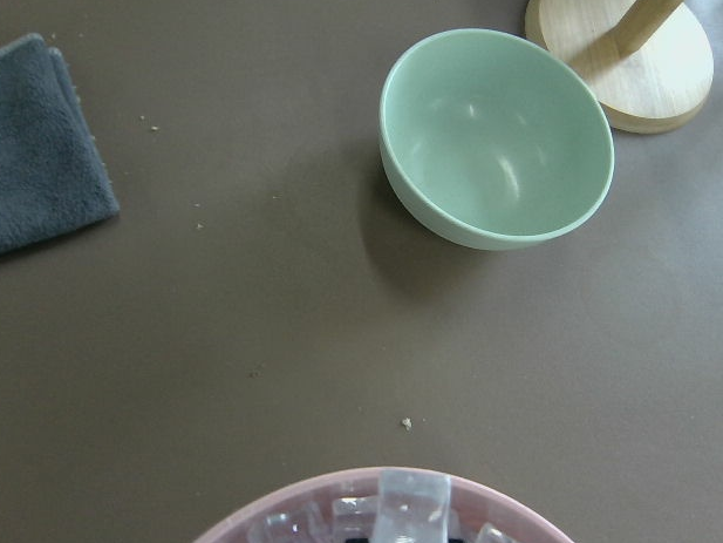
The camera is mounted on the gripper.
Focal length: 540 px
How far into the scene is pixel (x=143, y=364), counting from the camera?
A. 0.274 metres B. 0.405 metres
A
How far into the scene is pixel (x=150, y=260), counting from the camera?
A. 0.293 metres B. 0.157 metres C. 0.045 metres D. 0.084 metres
A
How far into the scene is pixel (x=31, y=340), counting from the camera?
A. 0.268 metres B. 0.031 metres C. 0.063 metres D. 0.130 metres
A
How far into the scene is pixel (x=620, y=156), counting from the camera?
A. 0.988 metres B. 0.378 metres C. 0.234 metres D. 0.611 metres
B
